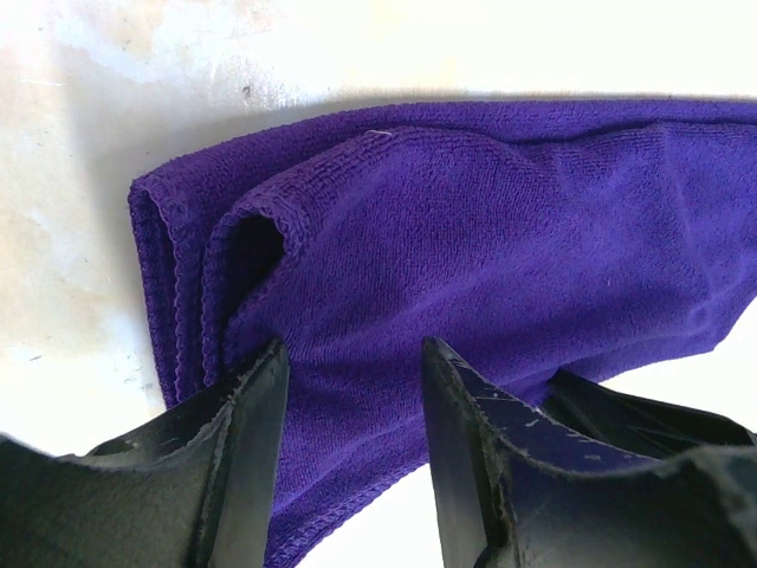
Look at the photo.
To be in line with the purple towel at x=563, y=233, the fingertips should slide 3.0 inches right.
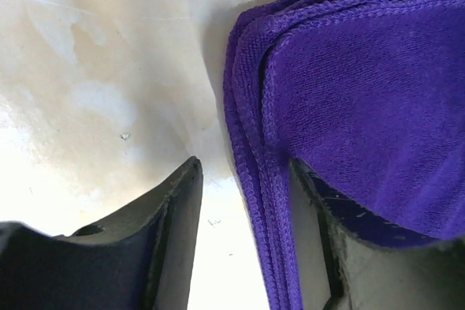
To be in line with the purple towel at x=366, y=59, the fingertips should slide 2.2 inches right.
